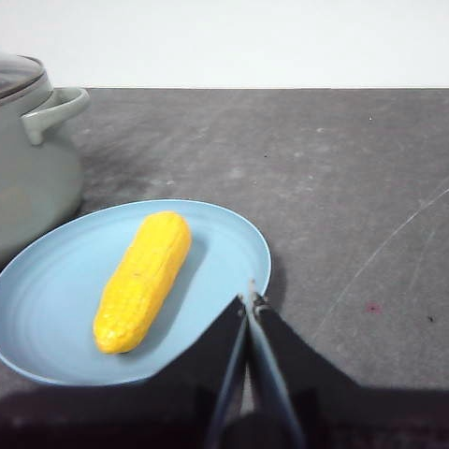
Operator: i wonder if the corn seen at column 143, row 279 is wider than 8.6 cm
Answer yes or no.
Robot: No.
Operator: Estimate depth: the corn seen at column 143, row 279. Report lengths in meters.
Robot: Around 0.278 m.
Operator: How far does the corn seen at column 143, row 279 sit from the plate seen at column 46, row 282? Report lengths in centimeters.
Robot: Around 9.9 cm.
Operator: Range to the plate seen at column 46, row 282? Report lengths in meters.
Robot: Around 0.326 m.
